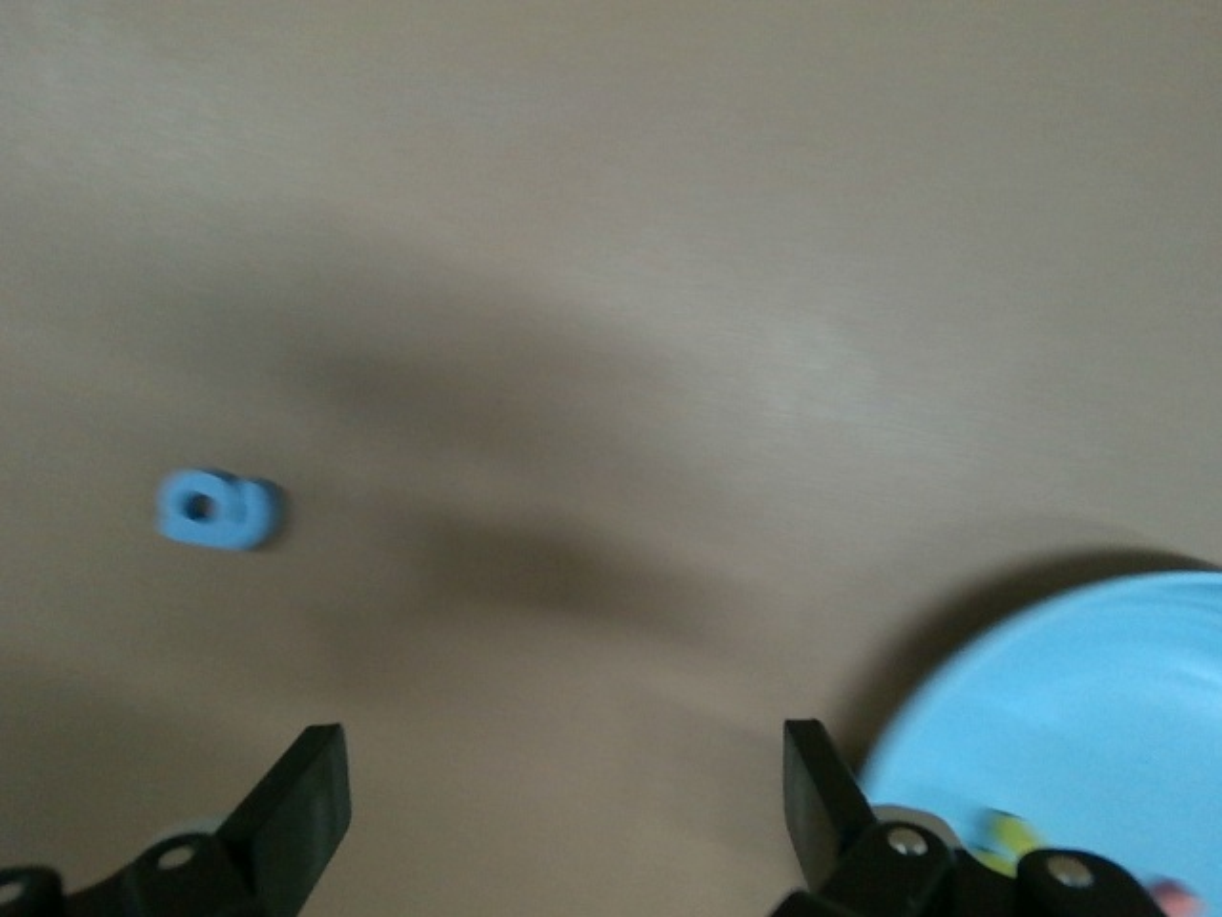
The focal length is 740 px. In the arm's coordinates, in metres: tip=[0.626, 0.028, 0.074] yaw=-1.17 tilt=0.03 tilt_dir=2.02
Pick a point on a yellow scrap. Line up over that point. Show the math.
Yellow scrap: at (1001, 835)
Going straight down, the gripper lands at: (587, 617)
Offset right in the picture ≈ 0.134 m
Offset up in the picture ≈ -0.072 m
Picture right, in the arm's axes = (cos(yaw), sin(yaw)) = (cos(-1.17), sin(-1.17)) = (0.390, -0.921)
Picture up, in the arm's axes = (-sin(yaw), cos(yaw)) = (0.921, 0.390)
Move = offset right × picture right + offset up × picture up = 0.134 × (0.390, -0.921) + (-0.072) × (0.921, 0.390) = (-0.014, -0.151) m
Target = tip + move = (0.626, 0.028) + (-0.014, -0.151) = (0.612, -0.123) m
Distance to move = √((-0.014)² + (-0.151)²) = 0.152 m
Lined up before the move (within 0.02 m)? 0.152 ≥ 0.02, so no
